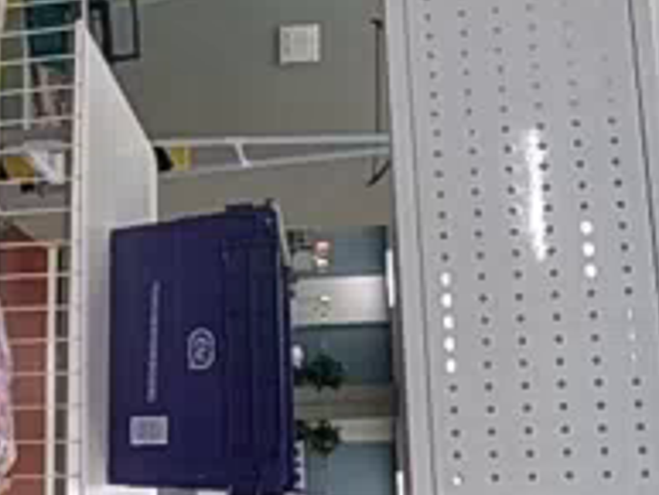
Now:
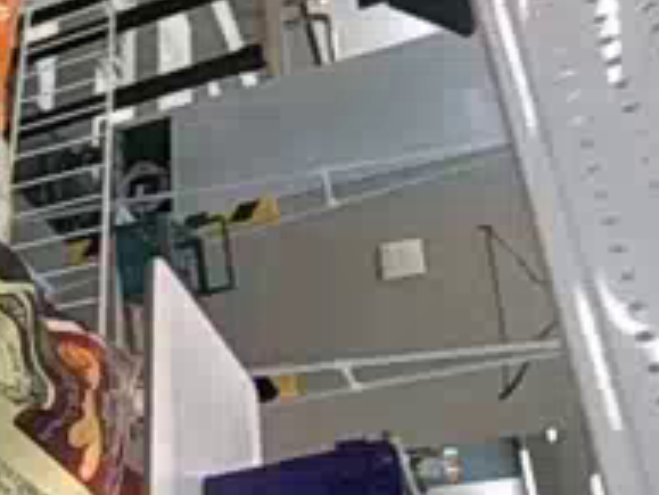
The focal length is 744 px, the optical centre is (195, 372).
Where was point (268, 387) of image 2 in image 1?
[165, 157]
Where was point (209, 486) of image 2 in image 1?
[115, 237]
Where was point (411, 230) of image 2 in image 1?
[310, 15]
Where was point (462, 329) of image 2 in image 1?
[345, 120]
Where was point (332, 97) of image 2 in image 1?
out of view
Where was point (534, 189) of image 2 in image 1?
[388, 6]
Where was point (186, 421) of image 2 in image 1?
[98, 178]
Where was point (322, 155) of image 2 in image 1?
out of view
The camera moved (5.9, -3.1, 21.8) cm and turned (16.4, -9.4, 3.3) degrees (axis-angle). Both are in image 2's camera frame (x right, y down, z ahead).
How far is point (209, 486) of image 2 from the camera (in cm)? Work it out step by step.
Match in image 1: (115, 237)
Lens distortion: small
Without the rotation = (115, 237) rotated by (-16.4, 9.4, -3.3) degrees = (237, 453)
Parallax in y = 453 - 486 = -33 px
Pixels from centre = 453 - 372 = 81 px
Depth = (focal length * move down - pixels from centre * move ahead) / parallax = (744 * (-3.1) - 81 * 21.8) / (-33) = (-2306.4 - 1765.8) / (-33) = -4072.2 / (-33) = 123.4 cm
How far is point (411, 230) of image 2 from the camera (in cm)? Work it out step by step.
Match in image 1: (310, 15)
Lens distortion: small
Without the rotation = (310, 15) rotated by (-16.4, 9.4, -3.3) degrees = (410, 235)
Parallax in y = 235 - 230 = 5 px, too small to triangulate
Depth by eye ~ 228.7 cm
